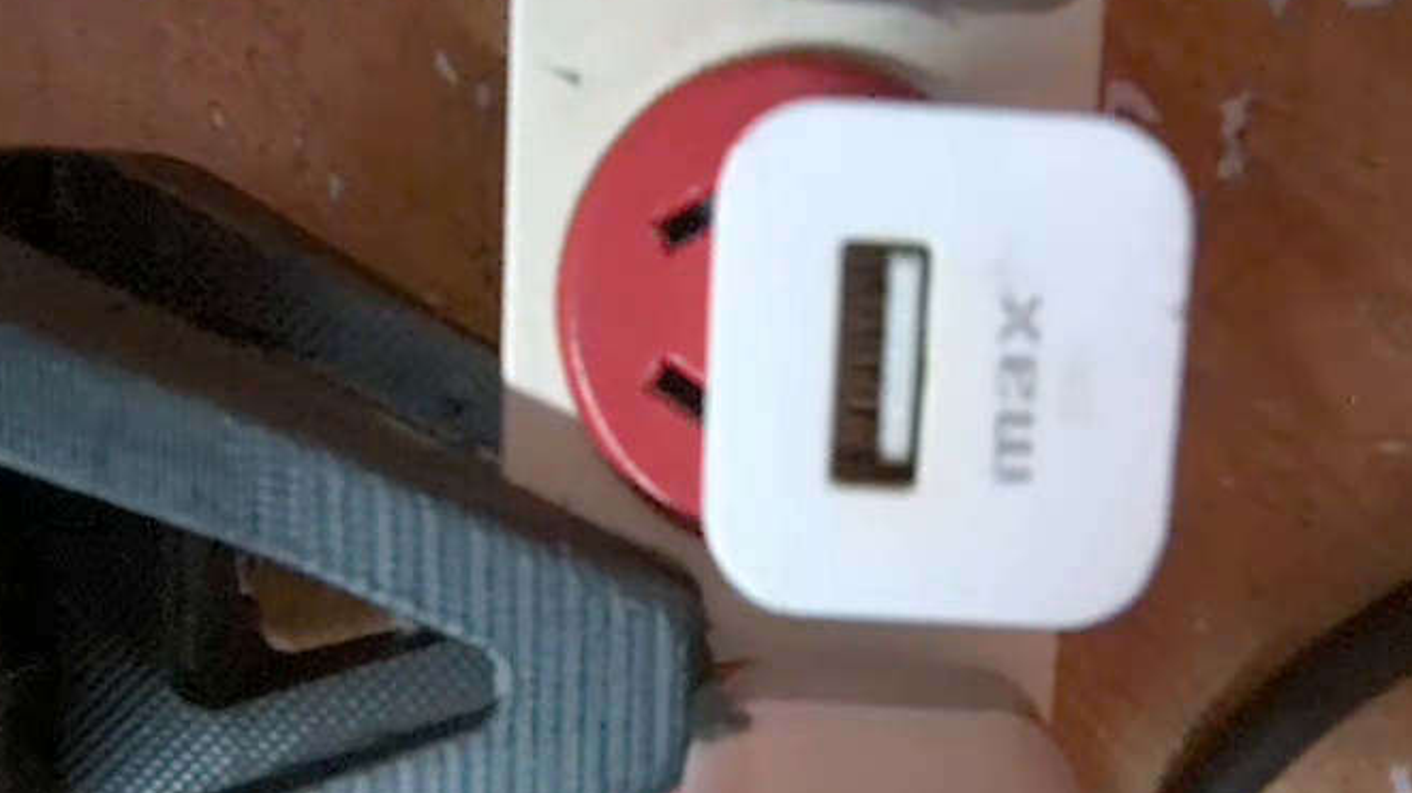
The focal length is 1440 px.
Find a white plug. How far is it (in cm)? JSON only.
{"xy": [944, 253], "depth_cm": 8.0}
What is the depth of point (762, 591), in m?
0.083
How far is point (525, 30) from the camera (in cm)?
10.9
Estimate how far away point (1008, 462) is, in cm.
8.1
